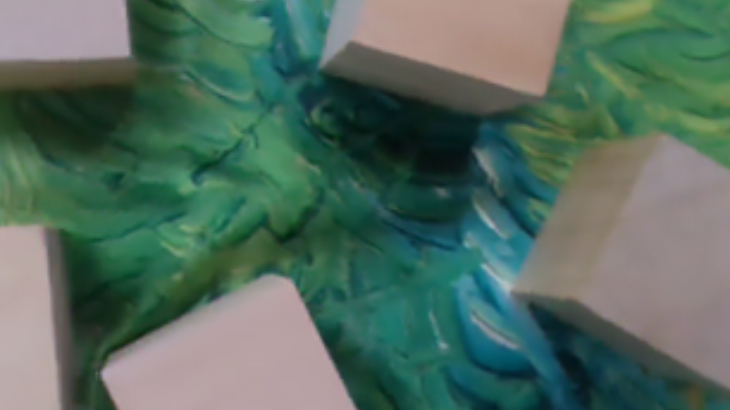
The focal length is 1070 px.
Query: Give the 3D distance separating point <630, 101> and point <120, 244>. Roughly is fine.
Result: 18 cm
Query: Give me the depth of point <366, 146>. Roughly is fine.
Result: 36 cm
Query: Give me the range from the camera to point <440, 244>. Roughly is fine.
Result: 37 cm
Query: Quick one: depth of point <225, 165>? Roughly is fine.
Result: 35 cm
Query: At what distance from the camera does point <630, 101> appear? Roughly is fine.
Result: 38 cm
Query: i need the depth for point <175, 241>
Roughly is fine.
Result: 35 cm
